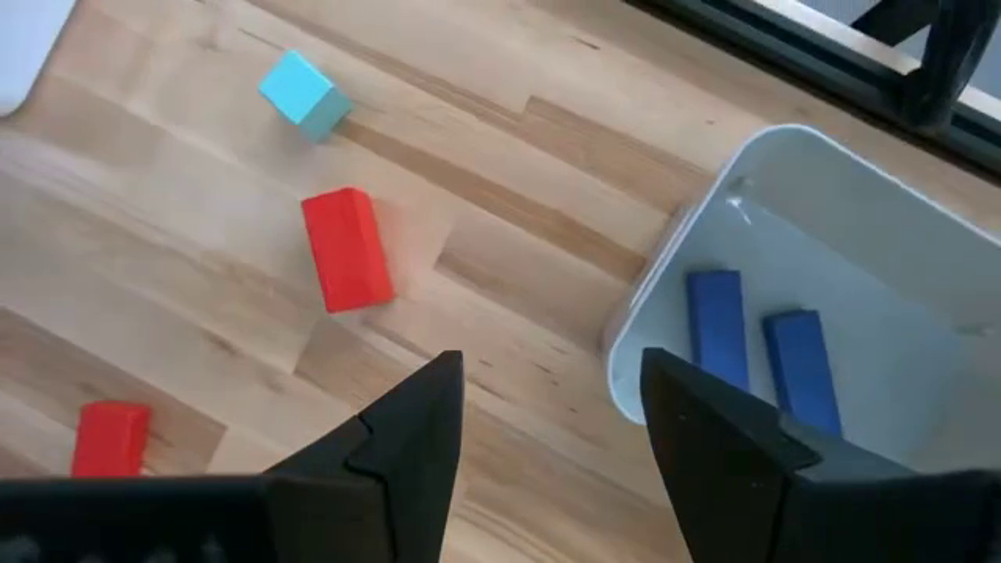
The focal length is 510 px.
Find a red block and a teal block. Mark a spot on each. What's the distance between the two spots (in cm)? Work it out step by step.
Red block: at (348, 247), depth: about 25.9 cm
Teal block: at (305, 91), depth: about 26.1 cm
Offset in the image plane: about 8.5 cm
Depth offset = 26.1 - 25.9 = 0.2 cm
Straight-line distance = sqrt(offset in the image plane^2 + depth offset^2) = sqrt(8.5^2 + 0.2^2) = 8.5 cm
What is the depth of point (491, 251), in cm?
28.9
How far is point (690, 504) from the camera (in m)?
0.083
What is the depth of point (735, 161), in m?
0.215
